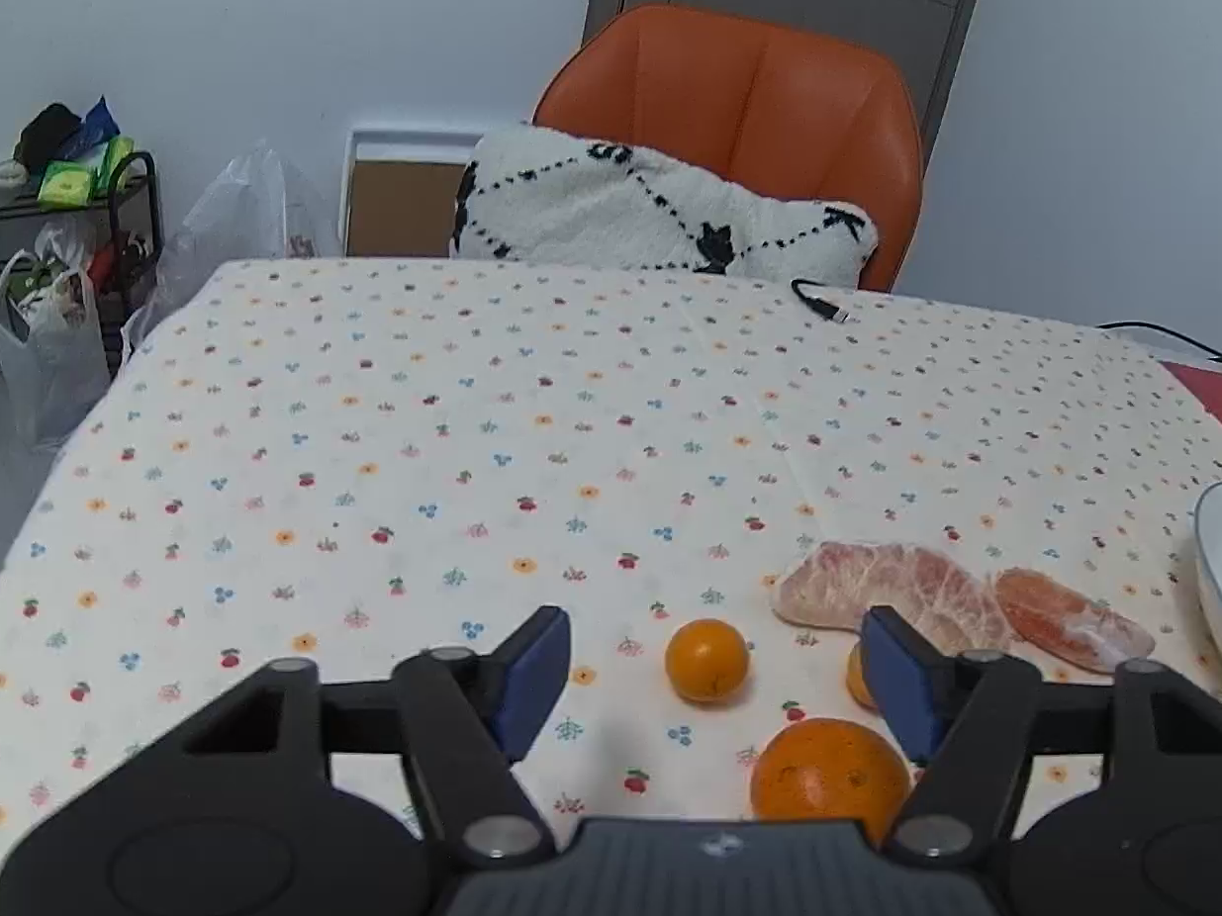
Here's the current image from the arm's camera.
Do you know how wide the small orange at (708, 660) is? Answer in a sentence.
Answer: I'd estimate 1.0 inches.
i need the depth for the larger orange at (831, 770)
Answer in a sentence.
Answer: Its depth is about 6.6 inches.
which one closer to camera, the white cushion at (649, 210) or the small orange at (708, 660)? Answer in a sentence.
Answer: Pretty sure it's the small orange.
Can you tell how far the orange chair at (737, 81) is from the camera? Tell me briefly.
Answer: Roughly 33.3 inches.
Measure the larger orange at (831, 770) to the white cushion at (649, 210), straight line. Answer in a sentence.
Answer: They're about 27.4 inches apart.
